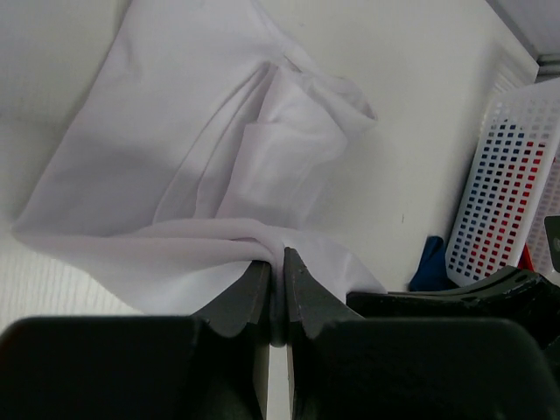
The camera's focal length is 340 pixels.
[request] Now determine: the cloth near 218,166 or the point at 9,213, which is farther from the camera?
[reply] I'd go with the cloth near 218,166.
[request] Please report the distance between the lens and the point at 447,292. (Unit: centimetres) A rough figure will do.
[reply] Roughly 24 cm.
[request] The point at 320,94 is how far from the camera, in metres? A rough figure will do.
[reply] Its depth is about 0.29 m.
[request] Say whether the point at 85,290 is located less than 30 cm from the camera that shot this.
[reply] yes
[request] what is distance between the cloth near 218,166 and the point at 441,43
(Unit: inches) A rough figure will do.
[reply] They're about 12 in apart.
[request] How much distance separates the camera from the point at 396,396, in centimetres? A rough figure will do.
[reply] I'd estimate 3 cm.
